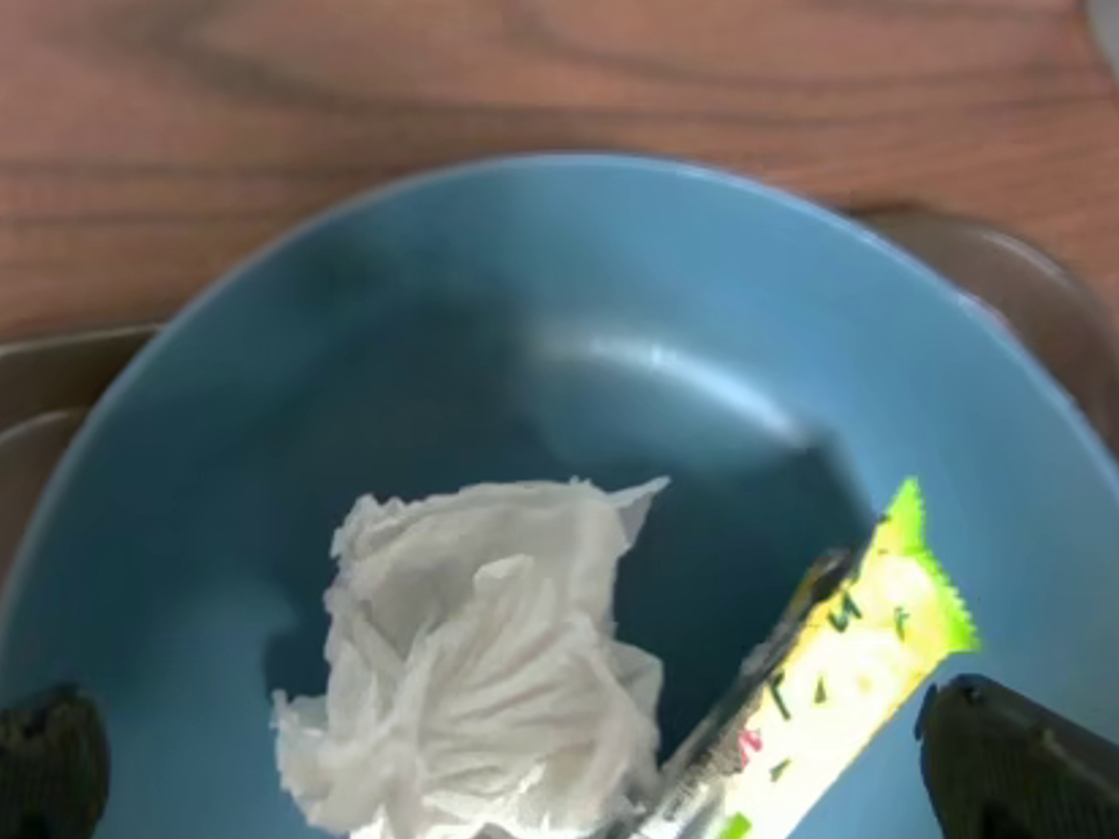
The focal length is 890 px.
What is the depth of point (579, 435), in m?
0.20
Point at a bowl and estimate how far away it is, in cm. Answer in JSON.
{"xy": [607, 319], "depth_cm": 18.8}
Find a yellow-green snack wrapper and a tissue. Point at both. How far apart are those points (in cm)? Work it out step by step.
Yellow-green snack wrapper: at (837, 672), depth ≈ 17.3 cm
Tissue: at (468, 753), depth ≈ 13.3 cm
Gap across the image ≈ 7.1 cm
Depth gap = 17.3 − 13.3 = 4.0 cm
Total distance = √(gap across the image² + depth gap²) = √(7.1² + 4.0²) = 8.1 cm
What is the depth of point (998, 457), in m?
0.17
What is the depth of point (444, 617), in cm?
14.1
